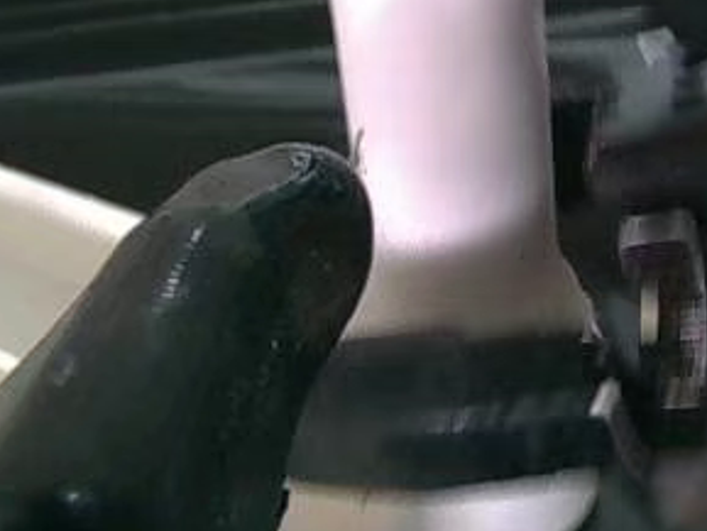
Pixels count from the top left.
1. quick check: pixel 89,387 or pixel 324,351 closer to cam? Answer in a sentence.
Pixel 89,387 is closer.
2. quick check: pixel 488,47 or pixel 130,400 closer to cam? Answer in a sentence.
Pixel 130,400 is closer.
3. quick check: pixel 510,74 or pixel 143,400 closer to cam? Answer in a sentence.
Pixel 143,400 is closer.
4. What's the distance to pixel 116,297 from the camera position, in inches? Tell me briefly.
2.8 inches, roughly.
